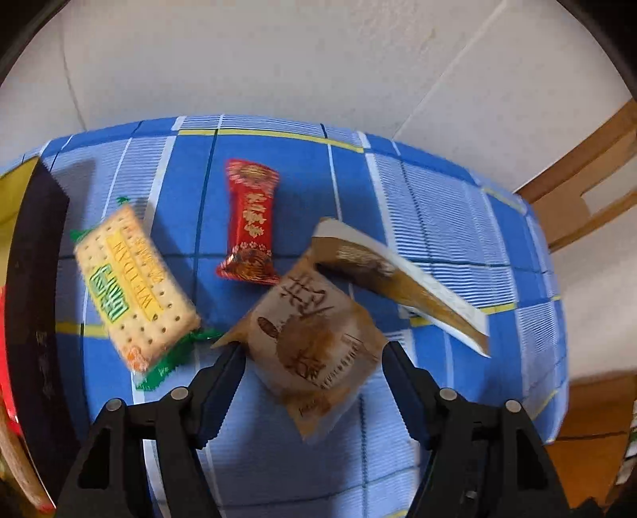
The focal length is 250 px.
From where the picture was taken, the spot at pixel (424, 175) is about 22.1 centimetres away.
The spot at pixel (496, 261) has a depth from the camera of 22.1 centimetres.
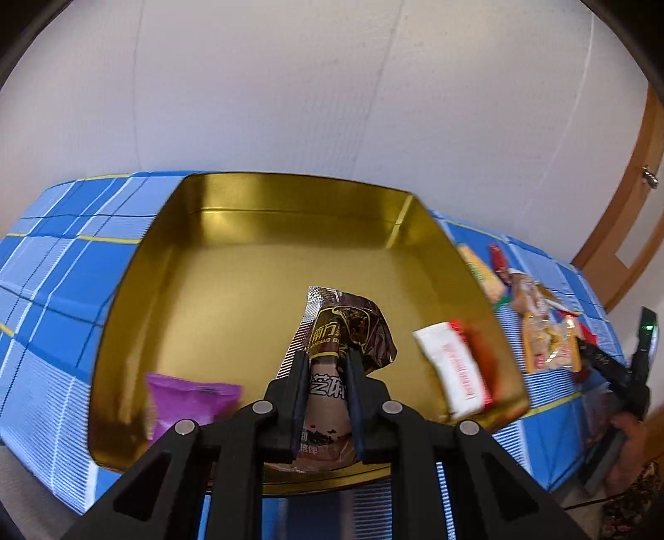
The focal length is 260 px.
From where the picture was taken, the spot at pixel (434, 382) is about 18.4 centimetres away.
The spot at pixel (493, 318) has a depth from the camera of 17.8 centimetres.
